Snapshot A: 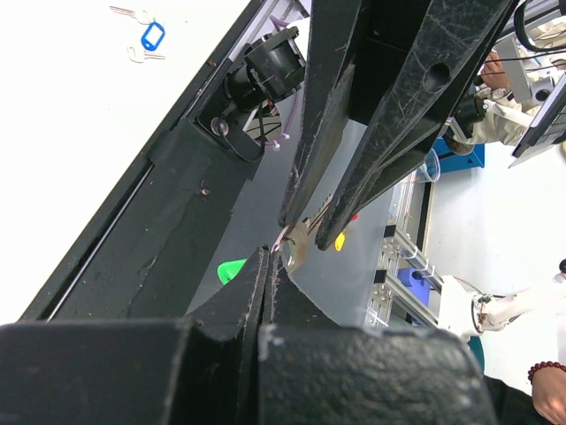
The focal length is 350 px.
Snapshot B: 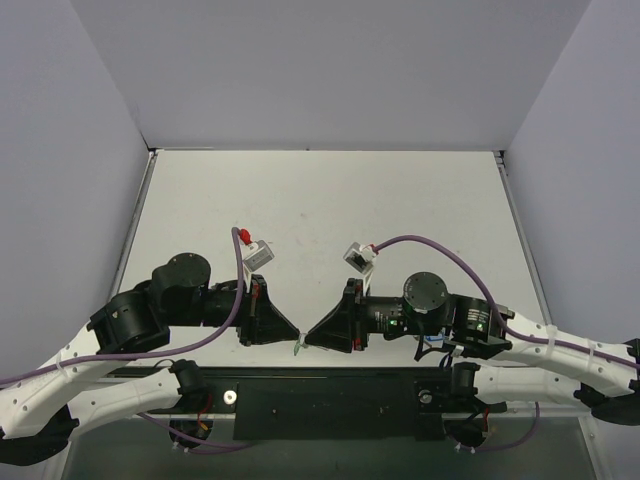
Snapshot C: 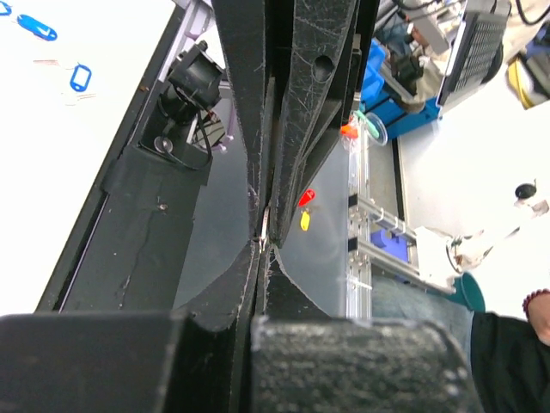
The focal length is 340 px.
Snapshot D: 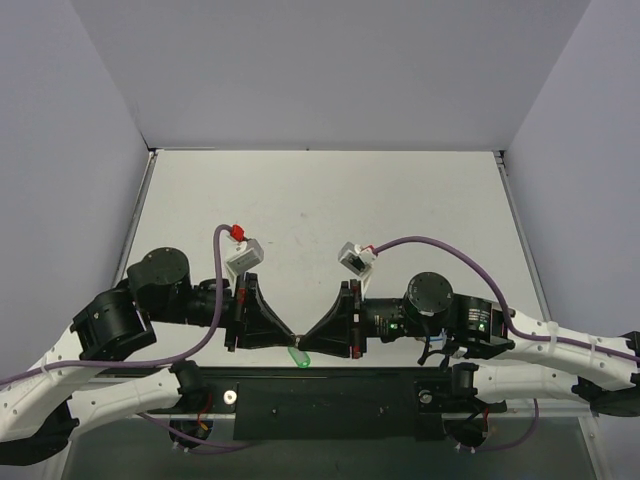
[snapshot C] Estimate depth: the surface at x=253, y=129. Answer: 14.2 centimetres
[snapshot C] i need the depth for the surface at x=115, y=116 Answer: 51.5 centimetres
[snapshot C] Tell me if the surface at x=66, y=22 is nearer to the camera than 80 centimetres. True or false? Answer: true
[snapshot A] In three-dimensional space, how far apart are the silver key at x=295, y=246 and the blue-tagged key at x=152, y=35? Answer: 45.2 centimetres
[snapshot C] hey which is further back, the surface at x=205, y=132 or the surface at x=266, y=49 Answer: the surface at x=205, y=132
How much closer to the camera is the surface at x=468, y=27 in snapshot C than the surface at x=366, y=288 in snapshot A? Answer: 20.2 centimetres
